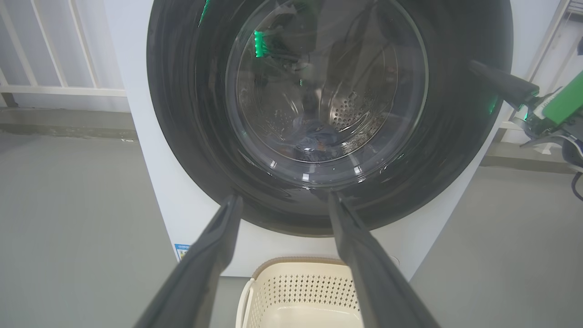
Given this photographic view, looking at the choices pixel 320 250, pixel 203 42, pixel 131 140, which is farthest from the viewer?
pixel 131 140

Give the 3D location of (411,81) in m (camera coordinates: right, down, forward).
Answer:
(0.170, -0.137, 0.315)

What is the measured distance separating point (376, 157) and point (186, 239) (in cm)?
43.5

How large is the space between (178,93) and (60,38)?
1259 millimetres

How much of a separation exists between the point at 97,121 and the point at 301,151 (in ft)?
4.46

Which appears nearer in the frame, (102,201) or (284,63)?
(284,63)

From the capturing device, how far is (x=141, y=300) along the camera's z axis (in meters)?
0.52

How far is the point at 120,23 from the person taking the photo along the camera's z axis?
0.922 feet

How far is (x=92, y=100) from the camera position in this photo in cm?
116.9

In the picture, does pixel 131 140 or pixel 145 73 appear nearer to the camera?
pixel 145 73

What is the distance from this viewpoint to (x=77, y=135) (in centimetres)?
114.9

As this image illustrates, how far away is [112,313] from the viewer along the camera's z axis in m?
0.48

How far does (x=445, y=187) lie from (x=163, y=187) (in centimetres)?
50.1

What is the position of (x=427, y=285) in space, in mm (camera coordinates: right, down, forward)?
(375, 307, 611)

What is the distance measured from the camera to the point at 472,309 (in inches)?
22.01

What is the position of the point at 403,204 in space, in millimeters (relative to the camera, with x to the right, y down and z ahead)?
(190, 50, 382)

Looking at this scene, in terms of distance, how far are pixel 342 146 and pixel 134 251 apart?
665mm

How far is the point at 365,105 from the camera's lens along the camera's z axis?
34.7cm

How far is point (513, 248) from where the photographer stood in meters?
0.75

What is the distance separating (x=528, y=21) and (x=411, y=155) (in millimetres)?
233

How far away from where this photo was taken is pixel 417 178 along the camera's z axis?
14.21 inches

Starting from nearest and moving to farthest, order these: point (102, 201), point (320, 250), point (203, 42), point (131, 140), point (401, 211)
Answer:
point (203, 42)
point (401, 211)
point (320, 250)
point (102, 201)
point (131, 140)
